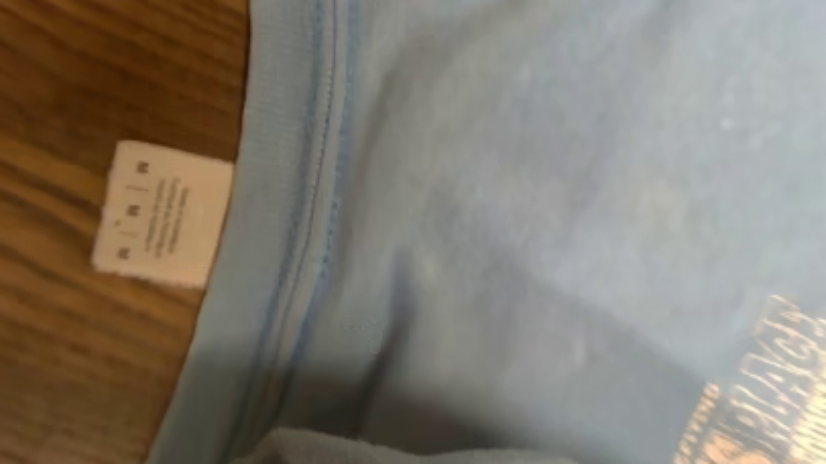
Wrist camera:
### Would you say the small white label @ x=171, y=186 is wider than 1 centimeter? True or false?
true

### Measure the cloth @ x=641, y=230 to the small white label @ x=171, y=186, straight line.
10.6 centimeters

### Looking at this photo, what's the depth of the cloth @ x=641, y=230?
15.6 centimeters or so.

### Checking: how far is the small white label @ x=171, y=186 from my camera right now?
13.3 centimeters from the camera.

